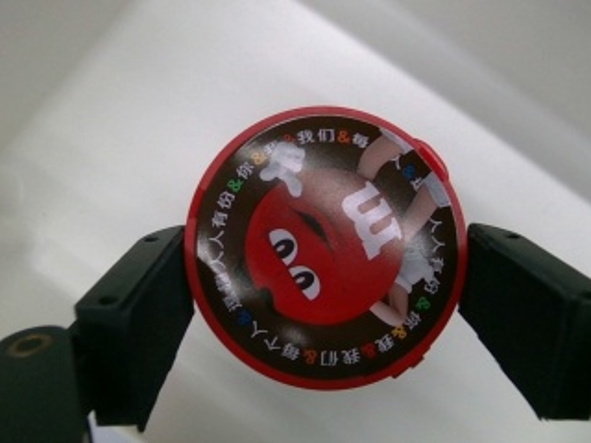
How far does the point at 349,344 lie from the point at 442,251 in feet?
0.091

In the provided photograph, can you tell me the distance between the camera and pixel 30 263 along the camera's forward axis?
0.153m

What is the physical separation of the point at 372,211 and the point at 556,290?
0.033 m

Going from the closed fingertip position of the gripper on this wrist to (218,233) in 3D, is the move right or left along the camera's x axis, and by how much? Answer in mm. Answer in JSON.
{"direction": "left", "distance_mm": 22}

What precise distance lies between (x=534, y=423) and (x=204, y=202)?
172mm

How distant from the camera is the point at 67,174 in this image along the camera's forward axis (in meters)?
0.160

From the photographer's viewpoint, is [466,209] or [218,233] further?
[466,209]

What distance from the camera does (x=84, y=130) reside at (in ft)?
0.532

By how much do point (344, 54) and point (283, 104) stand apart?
36mm

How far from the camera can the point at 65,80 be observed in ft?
0.532

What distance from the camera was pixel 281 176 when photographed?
0.076m

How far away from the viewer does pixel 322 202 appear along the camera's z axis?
7.6 cm

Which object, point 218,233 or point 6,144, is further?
point 6,144

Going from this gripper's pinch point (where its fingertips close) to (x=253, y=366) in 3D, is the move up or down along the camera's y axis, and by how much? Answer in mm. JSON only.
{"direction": "down", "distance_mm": 21}

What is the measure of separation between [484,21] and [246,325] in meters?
0.157

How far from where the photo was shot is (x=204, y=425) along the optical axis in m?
0.154

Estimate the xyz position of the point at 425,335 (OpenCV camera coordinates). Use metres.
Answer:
(0.027, 0.024, 0.084)

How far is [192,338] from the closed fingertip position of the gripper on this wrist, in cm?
7.7

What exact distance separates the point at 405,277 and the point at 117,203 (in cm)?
12.2

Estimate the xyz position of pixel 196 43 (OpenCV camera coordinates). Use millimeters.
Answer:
(-42, -77, 172)

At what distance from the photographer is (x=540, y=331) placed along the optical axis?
70 millimetres

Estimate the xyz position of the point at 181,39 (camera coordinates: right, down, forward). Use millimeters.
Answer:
(-49, -78, 171)

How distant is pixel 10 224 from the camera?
151 mm

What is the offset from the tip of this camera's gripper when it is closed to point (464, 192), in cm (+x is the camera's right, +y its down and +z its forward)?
(6.6, -1.9, 6.3)

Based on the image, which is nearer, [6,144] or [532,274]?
[532,274]
